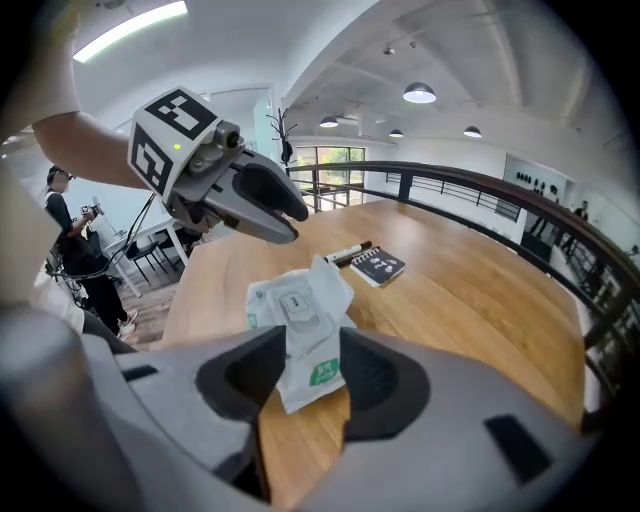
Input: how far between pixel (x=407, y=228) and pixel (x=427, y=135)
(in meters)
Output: 6.911 m
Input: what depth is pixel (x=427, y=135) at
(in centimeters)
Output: 400.3 cm
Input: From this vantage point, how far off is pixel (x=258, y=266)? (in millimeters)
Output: 364 mm
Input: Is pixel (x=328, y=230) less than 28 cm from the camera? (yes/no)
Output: No
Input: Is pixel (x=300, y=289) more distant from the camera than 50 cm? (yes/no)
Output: No
